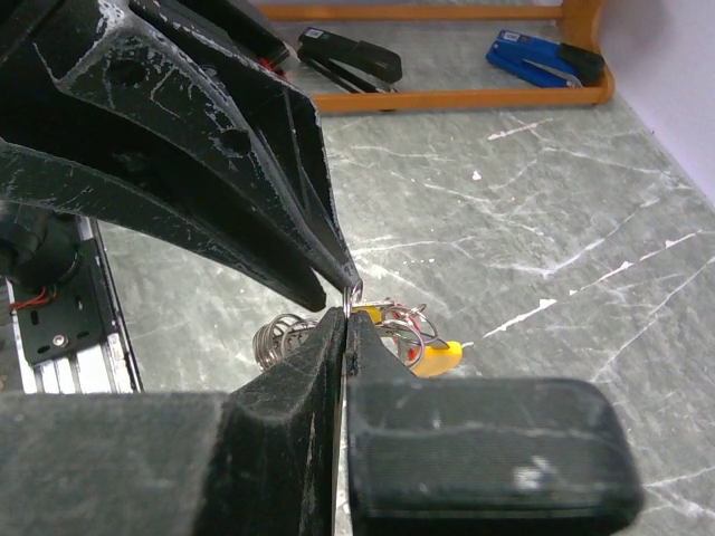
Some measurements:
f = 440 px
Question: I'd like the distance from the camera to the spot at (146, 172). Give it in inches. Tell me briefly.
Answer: In camera coordinates, the spot at (146, 172) has a depth of 5.1 inches.

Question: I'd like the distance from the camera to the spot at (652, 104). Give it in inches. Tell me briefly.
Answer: In camera coordinates, the spot at (652, 104) has a depth of 24.3 inches.

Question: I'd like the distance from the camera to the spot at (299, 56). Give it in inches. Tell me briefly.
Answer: In camera coordinates, the spot at (299, 56) has a depth of 23.3 inches.

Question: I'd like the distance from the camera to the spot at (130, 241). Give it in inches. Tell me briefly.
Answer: In camera coordinates, the spot at (130, 241) has a depth of 18.7 inches.

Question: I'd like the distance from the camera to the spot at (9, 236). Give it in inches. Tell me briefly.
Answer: In camera coordinates, the spot at (9, 236) has a depth of 13.1 inches.

